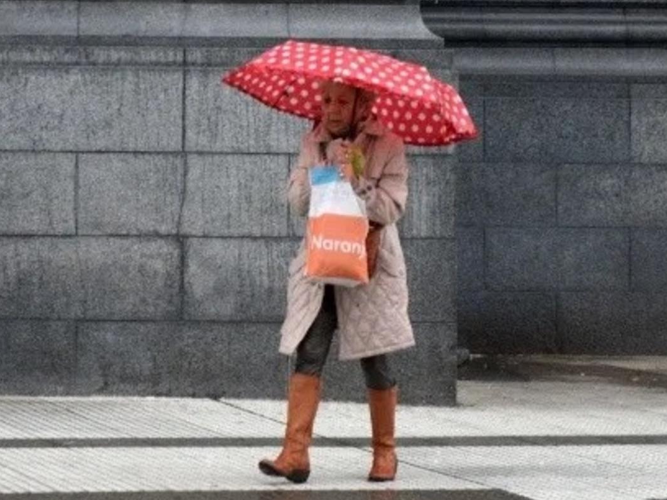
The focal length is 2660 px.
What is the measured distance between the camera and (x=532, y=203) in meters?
17.9

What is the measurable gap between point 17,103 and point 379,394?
379 centimetres

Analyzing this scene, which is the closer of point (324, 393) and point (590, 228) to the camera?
point (324, 393)

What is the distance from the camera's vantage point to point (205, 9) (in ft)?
46.9

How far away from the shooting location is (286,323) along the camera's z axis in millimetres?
10874

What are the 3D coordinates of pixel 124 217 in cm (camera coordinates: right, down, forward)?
(-110, -17, 1399)

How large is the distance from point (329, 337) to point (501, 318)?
23.5ft

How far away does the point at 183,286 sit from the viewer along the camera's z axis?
45.9 ft

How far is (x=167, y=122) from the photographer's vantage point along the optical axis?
550 inches

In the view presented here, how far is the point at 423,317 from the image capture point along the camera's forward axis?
46.4ft

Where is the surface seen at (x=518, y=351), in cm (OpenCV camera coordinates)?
(124, 69, 1794)

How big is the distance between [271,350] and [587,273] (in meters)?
4.41

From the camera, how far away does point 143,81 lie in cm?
1396

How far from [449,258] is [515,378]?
2.18 metres

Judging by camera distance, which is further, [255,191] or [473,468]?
[255,191]

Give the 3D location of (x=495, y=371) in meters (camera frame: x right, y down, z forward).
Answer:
(1.01, 0.76, 16.56)

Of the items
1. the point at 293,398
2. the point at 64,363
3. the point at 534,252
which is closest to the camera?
the point at 293,398

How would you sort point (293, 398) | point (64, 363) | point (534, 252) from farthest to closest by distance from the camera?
1. point (534, 252)
2. point (64, 363)
3. point (293, 398)

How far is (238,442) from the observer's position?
12.2 meters

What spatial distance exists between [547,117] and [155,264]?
4669 millimetres

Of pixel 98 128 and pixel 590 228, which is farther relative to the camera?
pixel 590 228

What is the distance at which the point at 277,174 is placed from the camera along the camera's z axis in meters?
14.1

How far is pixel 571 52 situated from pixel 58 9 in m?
5.16
